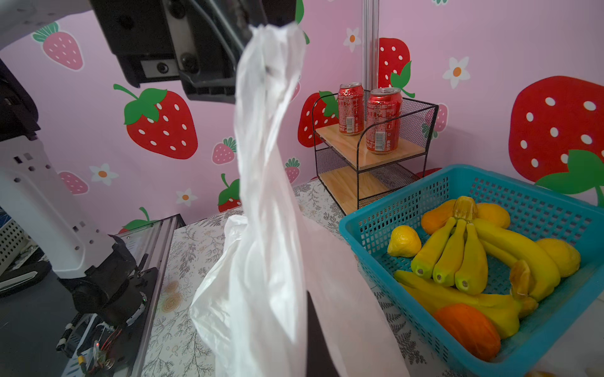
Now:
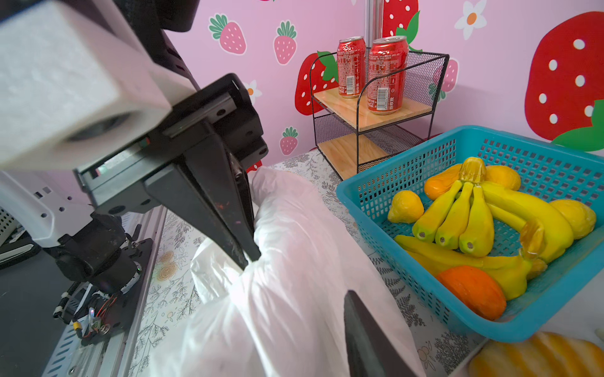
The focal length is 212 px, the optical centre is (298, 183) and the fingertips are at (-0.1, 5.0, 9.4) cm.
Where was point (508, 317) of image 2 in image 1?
[502, 357]
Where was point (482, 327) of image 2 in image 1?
[479, 368]
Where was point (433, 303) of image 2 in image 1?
[433, 341]
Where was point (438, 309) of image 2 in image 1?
[438, 347]
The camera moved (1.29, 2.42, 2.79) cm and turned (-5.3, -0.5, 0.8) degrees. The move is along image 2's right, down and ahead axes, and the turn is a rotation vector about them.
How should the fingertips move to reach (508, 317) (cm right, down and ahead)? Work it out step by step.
In image 1: (502, 357)
Lens distortion: small
With the camera's turn undone = (502, 357) rotated by (5.3, 0.5, -0.8) degrees = (494, 325)
Disparity in x = 494 - 508 = -14 px
Pixels from centre = 494 - 298 = 196 px
Depth = (focal length × move right - pixels from centre × move ahead) / disparity = (212 × 1.29 - 196 × 2.79) / (-14) = (273.48 - 546.84) / (-14) = -273.36 / (-14) = 19.5 cm
Right of the camera ≈ 19.4 cm
Down from the camera ≈ 11.6 cm
Offset = (right, down, depth) - fingertips = (19.4, 11.6, 19.5) - (-0.1, 5.0, 9.4) = (19.5, 6.6, 10.1) cm
Would the fingertips close on that exact spot? no
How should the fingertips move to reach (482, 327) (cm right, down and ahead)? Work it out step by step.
In image 1: (479, 368)
Lens distortion: small
With the camera's turn undone = (479, 368) rotated by (5.3, 0.5, -0.8) degrees = (471, 335)
Disparity in x = 471 - 482 = -11 px
Pixels from centre = 471 - 298 = 173 px
Depth = (focal length × move right - pixels from centre × move ahead) / disparity = (212 × 1.29 - 173 × 2.79) / (-11) = (273.48 - 482.67) / (-11) = -209.19 / (-11) = 19.0 cm
Right of the camera ≈ 16.6 cm
Down from the camera ≈ 12.1 cm
Offset = (right, down, depth) - fingertips = (16.6, 12.1, 19.0) - (-0.1, 5.0, 9.4) = (16.7, 7.1, 9.6) cm
Would the fingertips close on that exact spot? no
